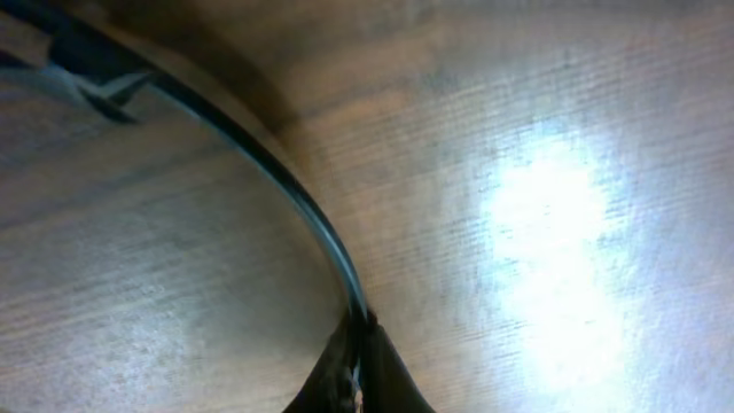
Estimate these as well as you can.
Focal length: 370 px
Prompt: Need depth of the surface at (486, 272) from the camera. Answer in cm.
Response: 8.8 centimetres.

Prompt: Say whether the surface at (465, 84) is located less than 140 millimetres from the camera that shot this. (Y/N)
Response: Y.

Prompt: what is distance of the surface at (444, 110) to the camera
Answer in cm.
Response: 6.9 centimetres.

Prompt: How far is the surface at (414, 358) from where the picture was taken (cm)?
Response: 10.2 centimetres.

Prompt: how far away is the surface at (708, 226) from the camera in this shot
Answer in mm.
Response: 86 millimetres.

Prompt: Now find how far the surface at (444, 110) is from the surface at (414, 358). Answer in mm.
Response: 68 millimetres.

